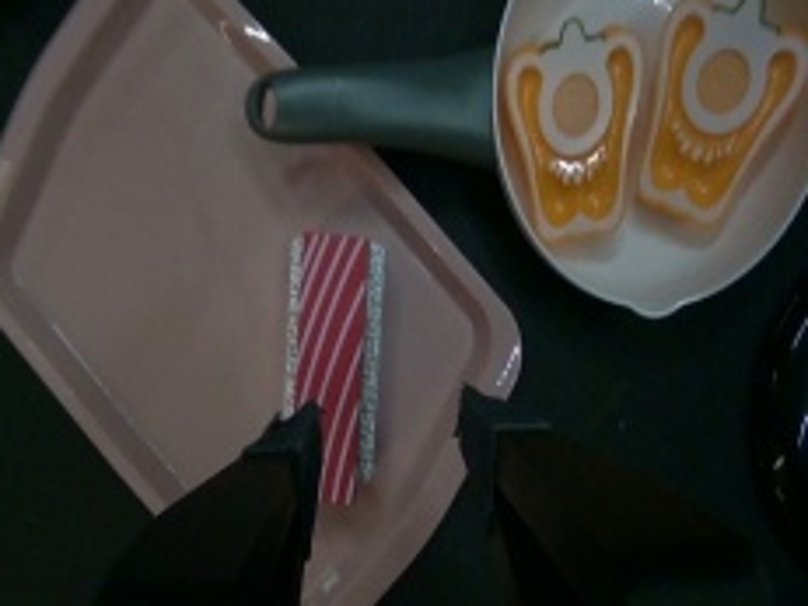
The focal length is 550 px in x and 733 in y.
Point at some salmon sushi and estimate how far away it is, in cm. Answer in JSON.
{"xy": [341, 320], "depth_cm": 21.4}
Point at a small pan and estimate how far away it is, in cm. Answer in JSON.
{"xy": [648, 103], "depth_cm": 19.5}
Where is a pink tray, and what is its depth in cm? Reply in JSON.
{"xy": [124, 243], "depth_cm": 24.8}
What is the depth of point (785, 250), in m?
0.215
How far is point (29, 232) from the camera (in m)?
0.255
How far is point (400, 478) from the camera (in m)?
0.241
